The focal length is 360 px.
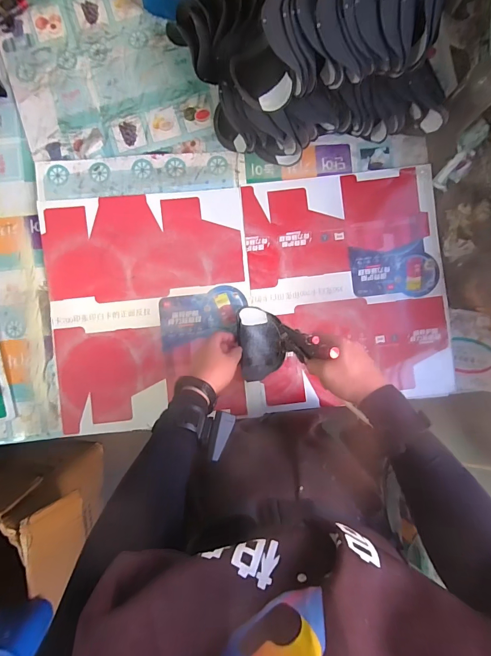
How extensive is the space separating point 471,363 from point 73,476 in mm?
1213

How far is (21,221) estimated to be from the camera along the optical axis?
2.357 ft

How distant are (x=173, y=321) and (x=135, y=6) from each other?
26.19 inches

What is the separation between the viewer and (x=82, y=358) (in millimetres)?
713

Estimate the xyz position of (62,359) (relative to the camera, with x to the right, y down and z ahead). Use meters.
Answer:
(-0.366, 0.063, 0.711)

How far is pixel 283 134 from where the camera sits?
0.665 m

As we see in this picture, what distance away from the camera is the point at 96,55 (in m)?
0.740

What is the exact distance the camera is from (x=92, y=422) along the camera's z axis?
703mm

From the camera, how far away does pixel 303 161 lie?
0.737m

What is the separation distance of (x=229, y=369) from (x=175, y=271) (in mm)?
269

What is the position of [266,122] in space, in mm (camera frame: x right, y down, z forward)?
(38, -371, 642)

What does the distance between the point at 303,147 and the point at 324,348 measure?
0.430 m

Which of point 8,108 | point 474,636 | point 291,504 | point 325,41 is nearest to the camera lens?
point 474,636

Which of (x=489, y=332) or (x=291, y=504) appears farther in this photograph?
(x=489, y=332)

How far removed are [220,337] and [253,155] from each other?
39.6 cm

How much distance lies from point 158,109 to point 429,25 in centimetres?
50.3

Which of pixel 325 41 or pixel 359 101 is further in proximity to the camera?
pixel 359 101

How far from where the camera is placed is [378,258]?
73.7 cm

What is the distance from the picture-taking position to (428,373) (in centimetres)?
73.1

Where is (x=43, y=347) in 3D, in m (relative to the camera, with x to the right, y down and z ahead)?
(-0.405, 0.039, 0.712)

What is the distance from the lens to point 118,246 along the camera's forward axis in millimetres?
719

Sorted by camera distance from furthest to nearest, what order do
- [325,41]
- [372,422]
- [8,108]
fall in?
[8,108]
[325,41]
[372,422]

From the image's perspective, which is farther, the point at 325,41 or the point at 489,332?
the point at 489,332
